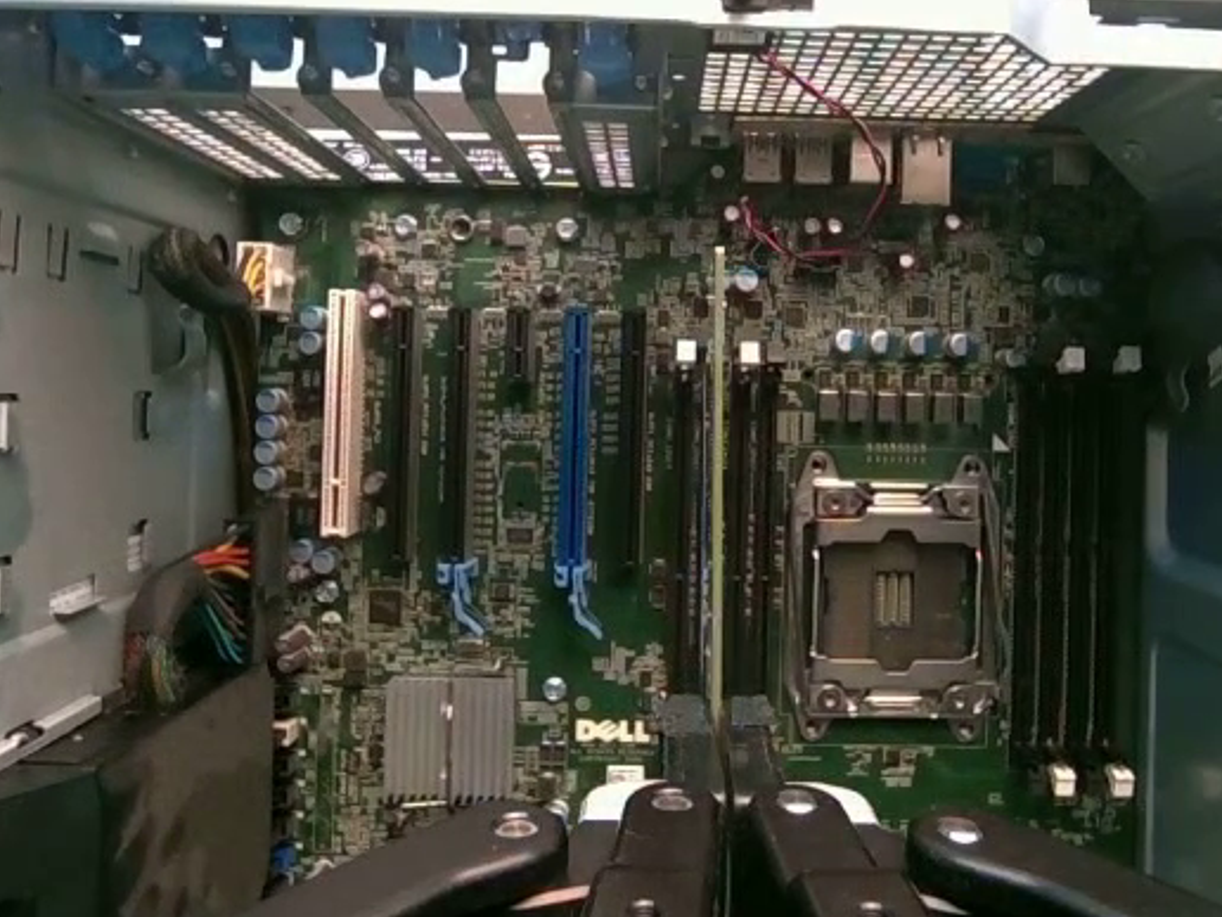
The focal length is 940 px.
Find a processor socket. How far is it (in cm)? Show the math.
Position in the image: (896, 569)
Edge pixels: (892, 717), (898, 482)
Apparent span = sqrt((898 - 892)**2 + (717 - 482)**2) = 235 px
Real span ~ 8.3 cm
Distance = focal length * real span / apparent span = 940 * 8.3 / 235 = 33.2 cm
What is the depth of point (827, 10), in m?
0.191
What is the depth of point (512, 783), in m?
0.332
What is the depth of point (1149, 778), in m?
0.330
